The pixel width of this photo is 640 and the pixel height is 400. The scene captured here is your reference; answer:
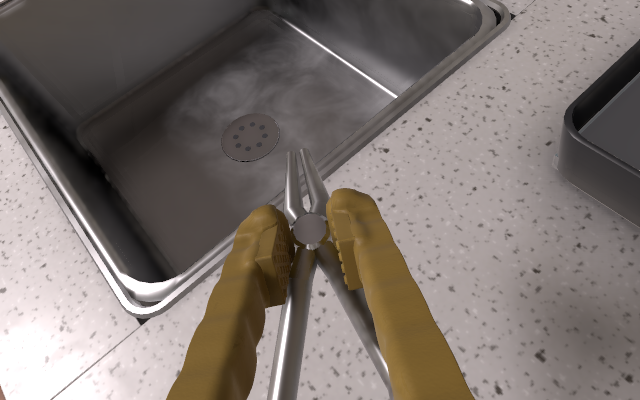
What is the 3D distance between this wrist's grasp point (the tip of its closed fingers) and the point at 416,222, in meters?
0.14

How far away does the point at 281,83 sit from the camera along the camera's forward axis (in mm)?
627

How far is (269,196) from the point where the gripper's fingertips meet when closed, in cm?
36.8

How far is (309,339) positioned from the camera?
269 mm

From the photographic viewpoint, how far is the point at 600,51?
345mm

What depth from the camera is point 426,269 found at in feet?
0.92

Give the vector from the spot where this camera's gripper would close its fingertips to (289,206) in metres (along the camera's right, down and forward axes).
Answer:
(-0.009, -0.009, 0.006)

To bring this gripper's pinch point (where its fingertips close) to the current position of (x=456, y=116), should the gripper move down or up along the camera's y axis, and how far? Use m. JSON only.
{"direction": "up", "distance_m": 0.074}

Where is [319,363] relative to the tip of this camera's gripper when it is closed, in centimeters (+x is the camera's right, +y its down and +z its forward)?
(0.3, 8.5, 8.8)

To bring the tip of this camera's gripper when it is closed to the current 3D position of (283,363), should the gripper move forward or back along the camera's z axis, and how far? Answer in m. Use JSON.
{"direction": "back", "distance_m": 0.022}

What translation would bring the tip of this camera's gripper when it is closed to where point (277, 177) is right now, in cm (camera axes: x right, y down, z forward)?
(-4.9, -3.9, 37.6)

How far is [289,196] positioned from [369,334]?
0.207ft

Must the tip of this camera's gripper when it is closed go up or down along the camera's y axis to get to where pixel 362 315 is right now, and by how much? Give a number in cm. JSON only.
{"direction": "down", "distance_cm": 2.9}

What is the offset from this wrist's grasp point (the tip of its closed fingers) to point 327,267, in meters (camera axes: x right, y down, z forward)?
(0.007, 0.014, -0.007)

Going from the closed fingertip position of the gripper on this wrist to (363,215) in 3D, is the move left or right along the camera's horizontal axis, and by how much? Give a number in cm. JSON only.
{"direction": "right", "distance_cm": 1.9}

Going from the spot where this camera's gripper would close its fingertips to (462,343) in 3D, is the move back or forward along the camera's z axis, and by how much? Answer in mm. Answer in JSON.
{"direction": "forward", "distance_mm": 82}

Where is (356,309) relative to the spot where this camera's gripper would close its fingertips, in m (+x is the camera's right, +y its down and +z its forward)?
(0.017, 0.027, -0.017)

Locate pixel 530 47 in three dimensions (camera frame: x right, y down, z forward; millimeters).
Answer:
(169, -123, 357)
